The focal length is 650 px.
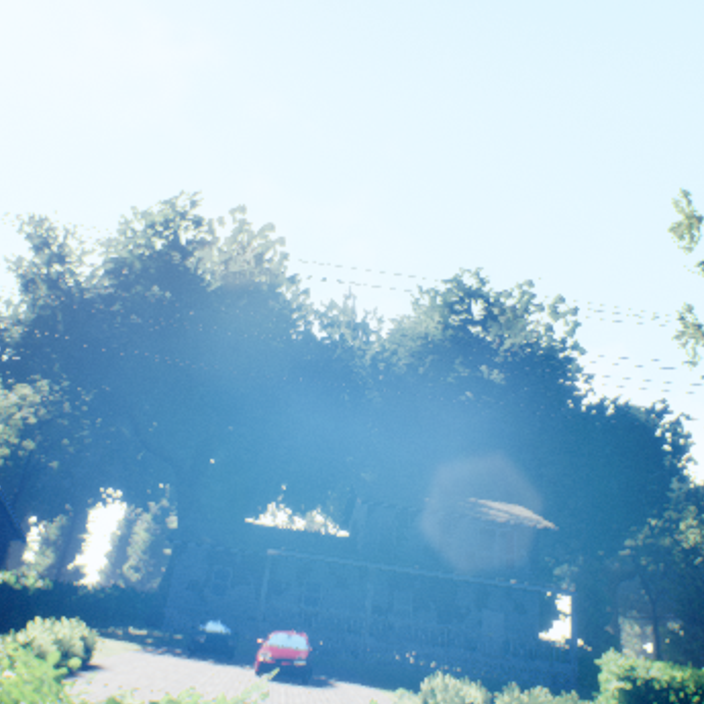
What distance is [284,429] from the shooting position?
51518 millimetres

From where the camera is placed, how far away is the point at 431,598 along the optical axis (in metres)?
36.0

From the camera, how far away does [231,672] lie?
23.9 m

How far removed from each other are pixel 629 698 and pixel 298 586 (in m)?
21.2

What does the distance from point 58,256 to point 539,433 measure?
45541 millimetres

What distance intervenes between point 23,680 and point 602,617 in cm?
8329

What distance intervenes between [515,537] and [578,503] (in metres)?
29.7

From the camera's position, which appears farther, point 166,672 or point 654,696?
point 166,672

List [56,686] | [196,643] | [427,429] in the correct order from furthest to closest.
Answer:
[427,429], [196,643], [56,686]

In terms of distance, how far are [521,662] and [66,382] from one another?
46131mm

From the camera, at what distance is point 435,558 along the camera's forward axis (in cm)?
3681

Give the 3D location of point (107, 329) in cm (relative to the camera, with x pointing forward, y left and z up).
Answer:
(5255, 1982, 169)

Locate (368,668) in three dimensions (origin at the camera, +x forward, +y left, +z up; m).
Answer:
(37.68, -0.92, -18.45)

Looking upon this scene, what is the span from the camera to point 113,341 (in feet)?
171

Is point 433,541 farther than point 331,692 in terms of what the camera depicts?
Yes

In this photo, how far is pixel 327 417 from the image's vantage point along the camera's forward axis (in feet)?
162

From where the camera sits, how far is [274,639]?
24.8 m

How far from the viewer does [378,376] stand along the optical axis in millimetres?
64569

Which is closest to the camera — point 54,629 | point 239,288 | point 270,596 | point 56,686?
point 56,686

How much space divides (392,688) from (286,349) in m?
30.4

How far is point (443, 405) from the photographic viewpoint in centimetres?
6236

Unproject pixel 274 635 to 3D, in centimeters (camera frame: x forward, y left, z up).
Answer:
(2513, 302, -1105)

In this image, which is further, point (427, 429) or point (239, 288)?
point (427, 429)
